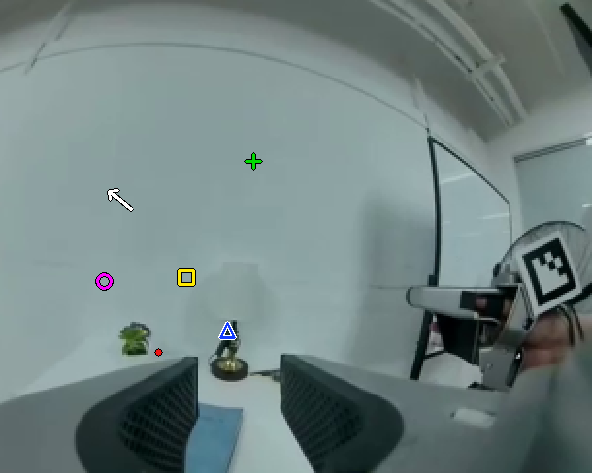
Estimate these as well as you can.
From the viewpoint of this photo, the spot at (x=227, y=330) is 603mm away.
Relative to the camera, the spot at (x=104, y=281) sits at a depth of 525mm.
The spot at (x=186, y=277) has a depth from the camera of 663mm.
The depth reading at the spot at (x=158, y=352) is 582mm.
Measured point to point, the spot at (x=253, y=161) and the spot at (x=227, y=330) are 664mm apart.
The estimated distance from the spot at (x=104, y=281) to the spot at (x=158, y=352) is 342mm.
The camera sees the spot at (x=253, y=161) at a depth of 821mm.
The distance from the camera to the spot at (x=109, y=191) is 564mm.
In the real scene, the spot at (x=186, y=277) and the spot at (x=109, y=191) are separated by 453mm, point to point.
